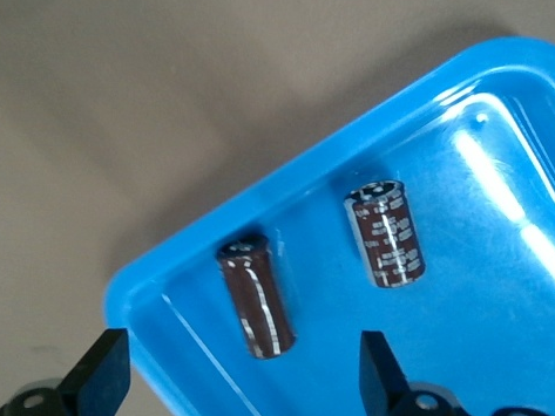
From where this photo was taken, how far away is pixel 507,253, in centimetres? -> From where the picture was taken, pixel 507,253 is about 23.9 cm away.
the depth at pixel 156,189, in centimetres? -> The depth of pixel 156,189 is 25.7 cm.
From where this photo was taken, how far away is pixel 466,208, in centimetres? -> The camera is separated from pixel 466,208 by 23.3 cm.
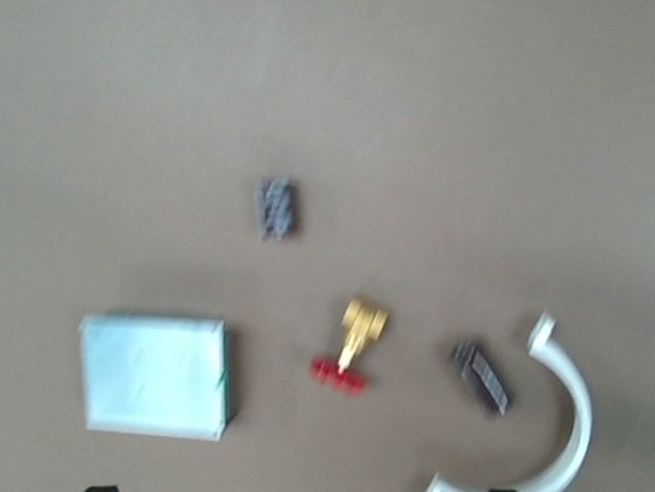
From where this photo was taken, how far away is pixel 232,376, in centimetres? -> From where the picture was taken, pixel 232,376 is about 57.1 cm away.
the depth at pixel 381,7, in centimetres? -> The depth of pixel 381,7 is 51.0 cm.
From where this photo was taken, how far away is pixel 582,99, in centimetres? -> The camera is separated from pixel 582,99 by 49.1 cm.
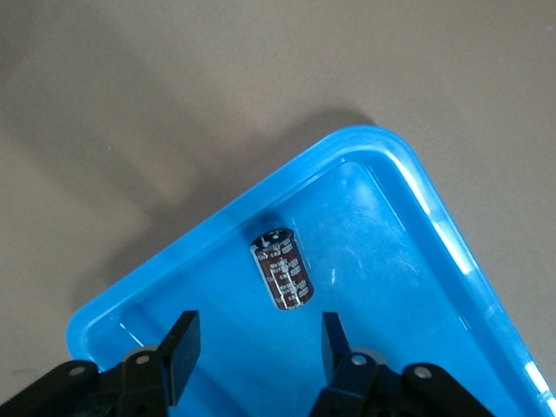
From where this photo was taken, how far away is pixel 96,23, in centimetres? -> From where the picture was taken, pixel 96,23 is about 19.3 cm away.
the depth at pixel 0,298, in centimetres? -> The depth of pixel 0,298 is 25.4 cm.
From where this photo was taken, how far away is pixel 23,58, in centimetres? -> The camera is separated from pixel 23,58 by 19.9 cm.
